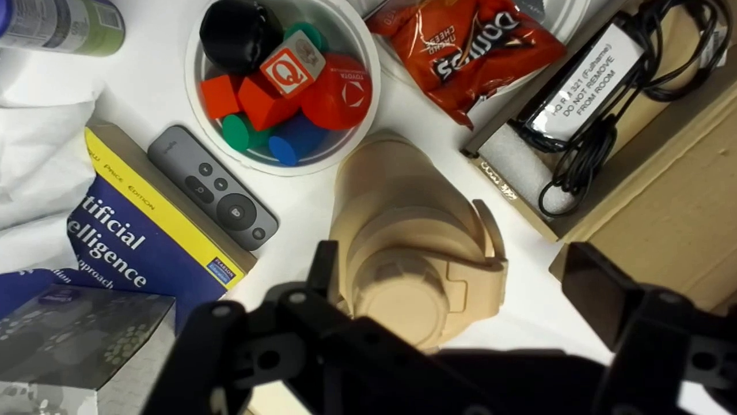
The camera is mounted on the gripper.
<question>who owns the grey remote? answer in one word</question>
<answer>unknown</answer>
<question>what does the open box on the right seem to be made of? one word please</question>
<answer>cardboard</answer>
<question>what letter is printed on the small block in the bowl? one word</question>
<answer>q</answer>
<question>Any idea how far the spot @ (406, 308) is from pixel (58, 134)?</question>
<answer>approximately 38.3 cm</answer>
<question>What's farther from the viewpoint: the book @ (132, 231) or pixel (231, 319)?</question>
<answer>the book @ (132, 231)</answer>
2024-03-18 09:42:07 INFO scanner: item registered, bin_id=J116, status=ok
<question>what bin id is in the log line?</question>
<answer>it's J116</answer>
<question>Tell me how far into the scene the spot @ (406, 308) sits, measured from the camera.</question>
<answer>approximately 17.2 cm</answer>
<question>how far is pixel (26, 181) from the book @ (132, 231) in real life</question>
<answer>approximately 9.7 cm</answer>
